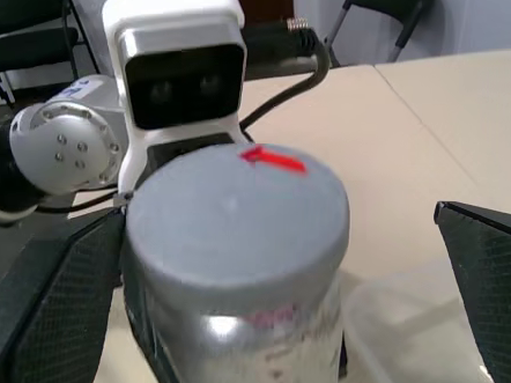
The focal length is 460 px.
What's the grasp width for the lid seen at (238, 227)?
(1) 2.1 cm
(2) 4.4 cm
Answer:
(2)
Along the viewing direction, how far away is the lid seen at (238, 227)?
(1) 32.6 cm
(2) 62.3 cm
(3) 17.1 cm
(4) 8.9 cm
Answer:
(4)
